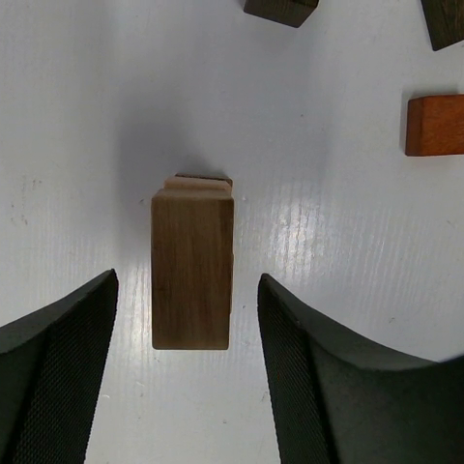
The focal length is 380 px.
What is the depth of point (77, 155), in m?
0.20
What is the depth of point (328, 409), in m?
0.07
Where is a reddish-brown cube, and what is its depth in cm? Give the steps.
Position in the image: (444, 121)
Opposite edges: (443, 96), (443, 154)
Apparent size = 154 − 96 = 58 px
True size ≈ 2.8 cm
Distance from the camera = focal length × true size ÷ apparent size = 380 × 2.8 ÷ 58 = 18.3 cm
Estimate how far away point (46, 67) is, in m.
0.19
